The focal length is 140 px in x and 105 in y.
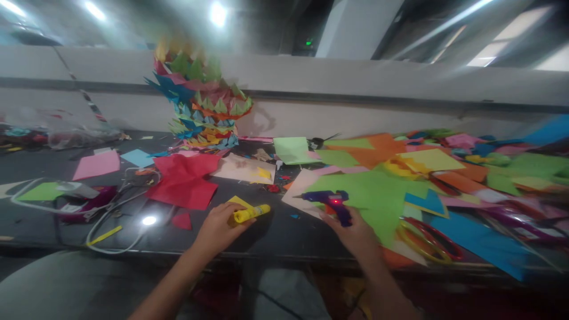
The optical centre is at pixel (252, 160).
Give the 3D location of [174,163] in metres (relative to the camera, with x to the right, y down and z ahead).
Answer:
(-0.241, 0.014, 0.431)

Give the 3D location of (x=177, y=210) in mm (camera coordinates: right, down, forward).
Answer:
(-182, 161, 338)

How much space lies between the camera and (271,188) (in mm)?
405

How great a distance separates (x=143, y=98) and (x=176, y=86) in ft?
1.407

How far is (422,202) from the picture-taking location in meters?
0.392

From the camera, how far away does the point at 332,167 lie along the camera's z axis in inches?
20.19

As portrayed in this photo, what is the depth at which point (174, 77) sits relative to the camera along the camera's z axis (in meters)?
0.312

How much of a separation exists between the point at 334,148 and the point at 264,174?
0.398m

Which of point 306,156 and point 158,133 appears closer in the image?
point 306,156

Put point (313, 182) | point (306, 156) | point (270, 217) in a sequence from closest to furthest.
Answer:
point (270, 217)
point (313, 182)
point (306, 156)

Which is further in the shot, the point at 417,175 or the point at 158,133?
the point at 158,133

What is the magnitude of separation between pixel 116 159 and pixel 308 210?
65.7 cm

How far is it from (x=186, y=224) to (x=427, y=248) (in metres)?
0.512

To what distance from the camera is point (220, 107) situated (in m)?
0.364

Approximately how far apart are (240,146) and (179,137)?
24.6 cm

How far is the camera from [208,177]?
0.434 m

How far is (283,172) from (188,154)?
1.253ft

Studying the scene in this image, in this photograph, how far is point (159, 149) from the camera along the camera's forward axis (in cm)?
57.5

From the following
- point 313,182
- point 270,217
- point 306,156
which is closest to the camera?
point 270,217

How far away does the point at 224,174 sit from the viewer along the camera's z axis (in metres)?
0.455

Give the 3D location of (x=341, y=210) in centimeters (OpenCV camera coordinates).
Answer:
(19.7, 14.8, 30.8)

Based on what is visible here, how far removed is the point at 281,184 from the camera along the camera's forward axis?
0.430 metres
